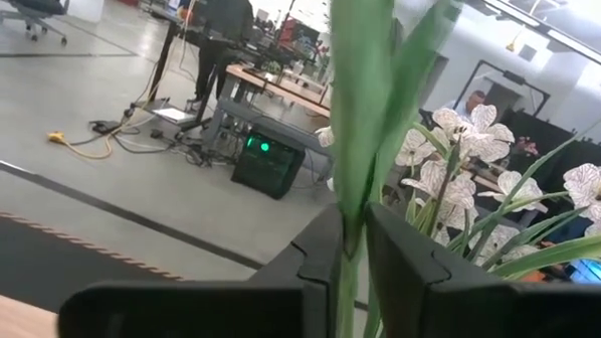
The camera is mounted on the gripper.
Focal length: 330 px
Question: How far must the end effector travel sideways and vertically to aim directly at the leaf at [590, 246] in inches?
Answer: 4.2 in to the right, then 1.2 in down.

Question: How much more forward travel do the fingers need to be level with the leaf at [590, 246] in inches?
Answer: 0.9 in.

